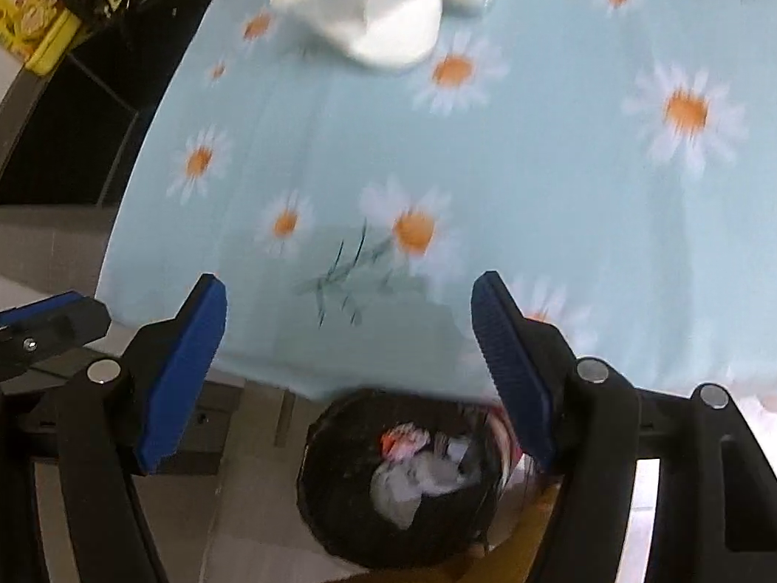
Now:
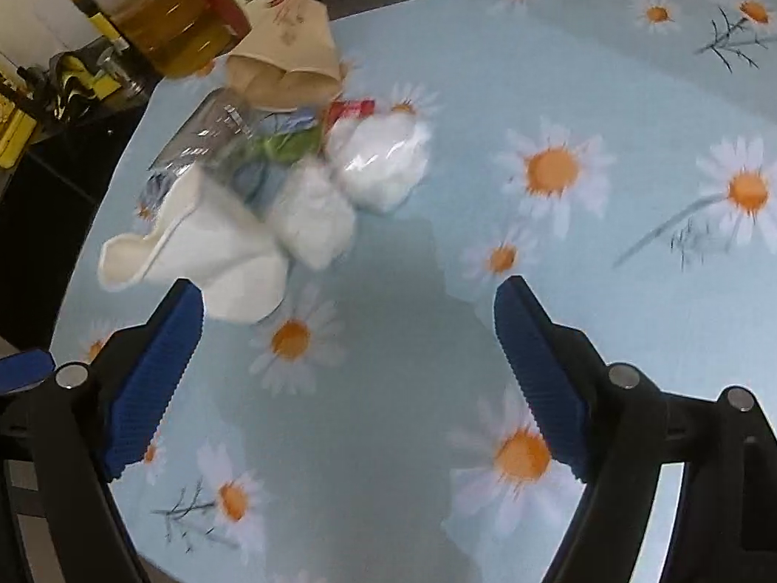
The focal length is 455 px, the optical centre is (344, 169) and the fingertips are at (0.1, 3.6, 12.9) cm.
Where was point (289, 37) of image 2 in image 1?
out of view
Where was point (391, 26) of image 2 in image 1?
out of view
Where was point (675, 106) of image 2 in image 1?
out of view
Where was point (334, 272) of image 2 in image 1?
[486, 13]
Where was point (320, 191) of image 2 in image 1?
out of view
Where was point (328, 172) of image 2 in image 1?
out of view
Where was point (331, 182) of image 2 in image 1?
out of view
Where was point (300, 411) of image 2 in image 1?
[478, 124]
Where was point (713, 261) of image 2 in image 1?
out of view
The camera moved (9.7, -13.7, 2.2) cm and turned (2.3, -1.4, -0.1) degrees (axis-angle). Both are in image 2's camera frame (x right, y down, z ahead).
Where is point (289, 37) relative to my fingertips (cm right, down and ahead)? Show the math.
Same point in image 1: out of view, so can't triangulate
Depth ≈ 30.5 cm
Right of the camera ≈ -3.8 cm
Down from the camera ≈ -9.2 cm
Offset = (right, down, depth) - fingertips = (-3.8, -9.2, 30.5) - (0.1, 3.6, 12.9) = (-3.9, -12.8, 17.6) cm
Would closing now pinch that exact spot? no
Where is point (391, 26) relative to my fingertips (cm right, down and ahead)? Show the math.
Same point in image 1: out of view, so can't triangulate
Depth ≈ 33.2 cm
Right of the camera ≈ 3.5 cm
Down from the camera ≈ -10.9 cm
Offset = (right, down, depth) - fingertips = (3.5, -10.9, 33.2) - (0.1, 3.6, 12.9) = (3.4, -14.5, 20.3) cm
Would closing now pinch that exact spot? no
